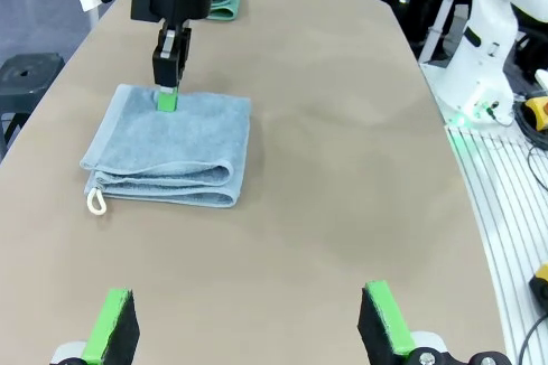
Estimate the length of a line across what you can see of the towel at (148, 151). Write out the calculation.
Physical size ≈ 18.3 cm
Edges: (90, 146), (244, 161)
Size in the image = √((244 - 90)² + (161 - 146)²) = 155 px
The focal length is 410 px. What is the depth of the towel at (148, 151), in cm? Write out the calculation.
Distance from the camera = focal length × physical size / size in the image = 410 × 18.3 / 155 = 48.4 cm
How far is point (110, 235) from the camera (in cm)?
39.9
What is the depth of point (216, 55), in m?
0.63
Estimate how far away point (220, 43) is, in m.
0.66
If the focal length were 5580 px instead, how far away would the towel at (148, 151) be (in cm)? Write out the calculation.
Distance from the camera = focal length × physical size / size in the image = 5580 × 18.3 / 155 = 658.8 cm
